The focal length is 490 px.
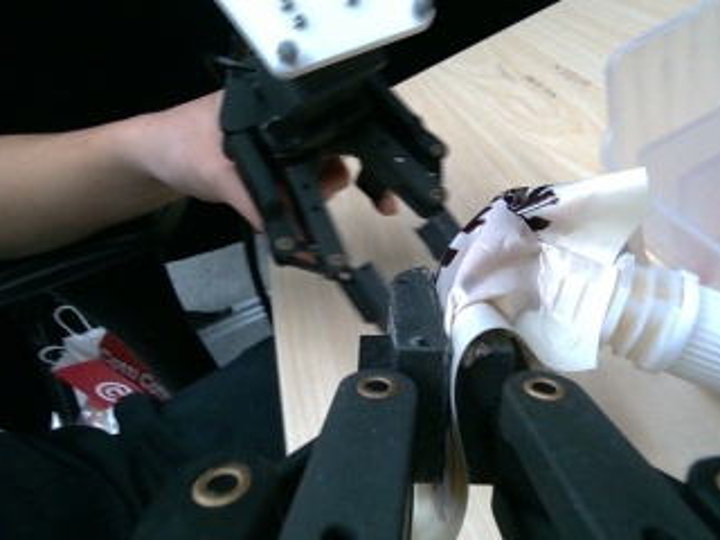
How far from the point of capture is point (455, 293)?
93 millimetres

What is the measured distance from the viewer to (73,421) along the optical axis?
126.1 cm

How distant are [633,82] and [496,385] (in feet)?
0.734

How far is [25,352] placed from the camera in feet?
3.938

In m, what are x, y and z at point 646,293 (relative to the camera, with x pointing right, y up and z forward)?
(0.056, -0.005, 0.093)

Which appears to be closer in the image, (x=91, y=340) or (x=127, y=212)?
(x=127, y=212)

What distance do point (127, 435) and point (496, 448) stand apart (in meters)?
0.366

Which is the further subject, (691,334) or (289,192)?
(289,192)

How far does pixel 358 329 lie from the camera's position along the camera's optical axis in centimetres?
30.3

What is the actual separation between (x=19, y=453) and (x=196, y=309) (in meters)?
1.179

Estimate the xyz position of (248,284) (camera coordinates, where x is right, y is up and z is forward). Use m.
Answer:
(-0.323, -0.043, 1.449)

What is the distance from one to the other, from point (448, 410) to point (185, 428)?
32.2 centimetres

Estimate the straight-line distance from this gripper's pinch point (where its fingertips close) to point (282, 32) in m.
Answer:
0.102

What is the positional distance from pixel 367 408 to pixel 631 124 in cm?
24.6

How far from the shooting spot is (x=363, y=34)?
0.525 ft

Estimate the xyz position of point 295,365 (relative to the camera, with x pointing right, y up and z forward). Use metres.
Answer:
(-0.039, -0.059, 0.305)

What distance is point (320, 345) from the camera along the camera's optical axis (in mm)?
307

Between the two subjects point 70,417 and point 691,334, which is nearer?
point 691,334

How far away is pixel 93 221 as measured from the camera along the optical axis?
359 millimetres

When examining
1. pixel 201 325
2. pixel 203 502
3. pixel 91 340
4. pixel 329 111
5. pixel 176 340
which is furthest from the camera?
pixel 201 325

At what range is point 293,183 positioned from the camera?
20.9 centimetres

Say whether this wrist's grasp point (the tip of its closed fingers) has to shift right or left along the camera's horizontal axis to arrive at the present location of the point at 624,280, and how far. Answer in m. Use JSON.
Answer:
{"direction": "right", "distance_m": 0.038}

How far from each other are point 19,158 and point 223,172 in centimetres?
18.5

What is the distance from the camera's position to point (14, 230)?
0.368 m

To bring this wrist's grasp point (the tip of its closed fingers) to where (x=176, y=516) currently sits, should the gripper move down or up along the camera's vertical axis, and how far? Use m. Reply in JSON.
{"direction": "down", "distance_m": 0.018}

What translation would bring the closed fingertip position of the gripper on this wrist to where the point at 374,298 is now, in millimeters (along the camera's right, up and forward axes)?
(-8, -6, 99)

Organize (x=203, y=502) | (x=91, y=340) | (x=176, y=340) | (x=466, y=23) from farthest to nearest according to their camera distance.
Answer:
(x=91, y=340) → (x=466, y=23) → (x=176, y=340) → (x=203, y=502)
